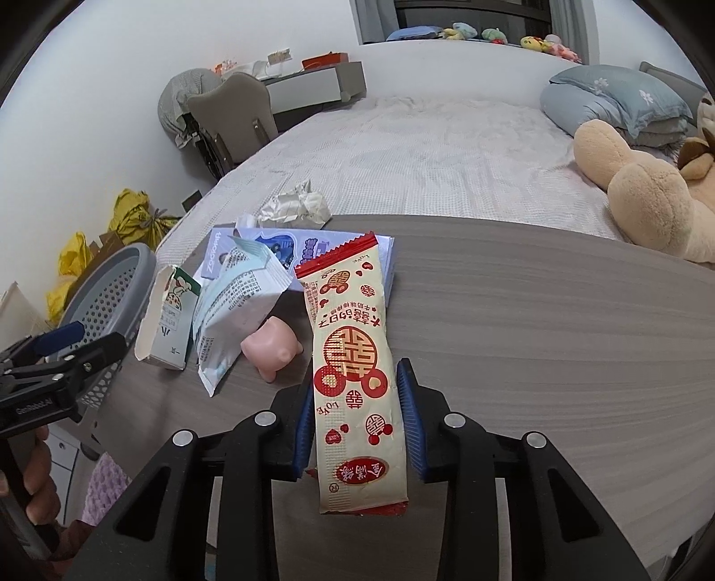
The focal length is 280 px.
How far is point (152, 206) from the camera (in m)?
1.165
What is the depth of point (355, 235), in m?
0.177
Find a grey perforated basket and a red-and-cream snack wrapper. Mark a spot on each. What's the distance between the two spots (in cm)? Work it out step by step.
Grey perforated basket: at (123, 271), depth ≈ 34.1 cm
Red-and-cream snack wrapper: at (358, 416), depth ≈ 9.0 cm
Offset in the image plane ≈ 41.7 cm
Depth offset = 34.1 - 9.0 = 25.1 cm
Straight-line distance = √(offset in the image plane² + depth offset²) = √(41.7² + 25.1²) = 48.7 cm
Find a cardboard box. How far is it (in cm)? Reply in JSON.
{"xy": [165, 330], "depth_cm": 17.7}
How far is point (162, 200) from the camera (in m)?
1.229
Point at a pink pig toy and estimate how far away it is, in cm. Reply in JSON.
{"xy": [271, 347], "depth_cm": 14.7}
